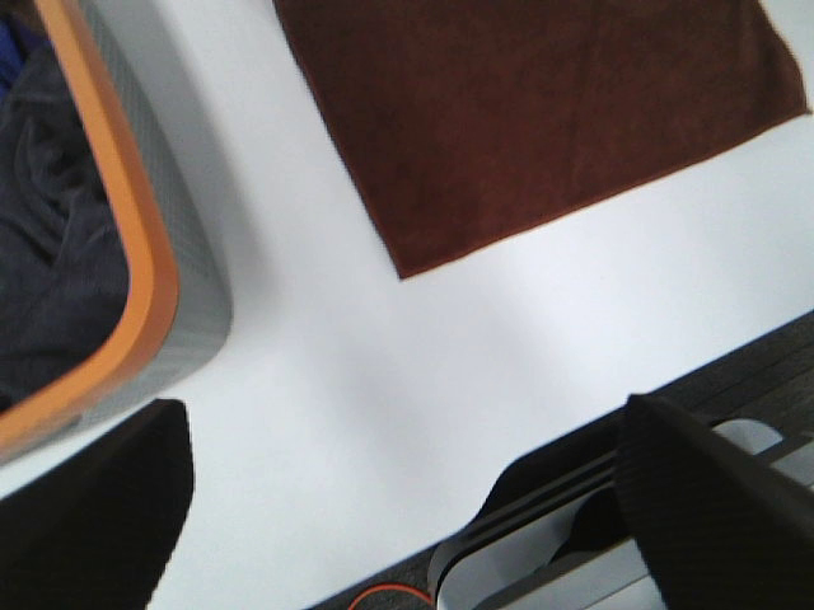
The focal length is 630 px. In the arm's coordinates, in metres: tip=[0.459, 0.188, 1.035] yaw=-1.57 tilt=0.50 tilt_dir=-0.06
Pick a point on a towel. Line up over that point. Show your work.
Towel: at (534, 115)
Going straight down, the gripper lands at: (378, 386)
Offset right in the image ≈ 0.110 m
Offset up in the image ≈ 0.197 m
Image right, in the arm's axes = (cos(yaw), sin(yaw)) = (cos(-1.57), sin(-1.57)) = (0.001, -1.000)
Image up, in the arm's axes = (-sin(yaw), cos(yaw)) = (1.000, 0.001)
Move = offset right · image right + offset up · image up = 0.110 · (0.001, -1.000) + 0.197 · (1.000, 0.001) = (0.197, -0.110) m
Target = tip + move = (0.459, 0.188) + (0.197, -0.110) = (0.656, 0.078) m
Length of the move = √(0.197² + (-0.110)²) = 0.226 m
Already lined up (within 0.02 m)? 0.226 ≥ 0.02, so no
